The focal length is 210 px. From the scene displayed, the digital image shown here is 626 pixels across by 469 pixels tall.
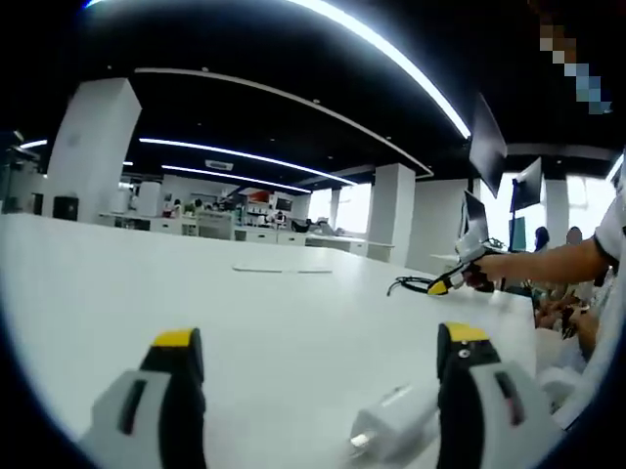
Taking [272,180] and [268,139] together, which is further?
[272,180]

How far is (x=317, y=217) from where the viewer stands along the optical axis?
603.6cm

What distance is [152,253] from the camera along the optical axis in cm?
45.4

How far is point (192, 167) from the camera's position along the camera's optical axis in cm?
521.5

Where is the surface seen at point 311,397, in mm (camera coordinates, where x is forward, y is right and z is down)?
(125, -4, 130)

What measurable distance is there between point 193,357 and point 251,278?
38.3 cm

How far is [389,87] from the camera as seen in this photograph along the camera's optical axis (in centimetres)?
211.8

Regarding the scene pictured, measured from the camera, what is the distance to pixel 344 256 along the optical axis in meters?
1.100

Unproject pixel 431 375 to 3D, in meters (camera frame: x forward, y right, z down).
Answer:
(0.148, 0.118, 0.146)

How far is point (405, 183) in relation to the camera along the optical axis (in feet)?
14.149

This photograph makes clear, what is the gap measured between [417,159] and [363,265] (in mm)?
4104

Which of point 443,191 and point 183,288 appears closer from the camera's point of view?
point 183,288

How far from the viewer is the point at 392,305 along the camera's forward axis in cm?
37.5

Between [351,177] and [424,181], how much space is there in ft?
6.918

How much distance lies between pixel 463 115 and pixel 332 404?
3382 mm

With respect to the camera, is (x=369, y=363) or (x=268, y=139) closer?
(x=369, y=363)

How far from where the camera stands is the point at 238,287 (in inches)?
14.32
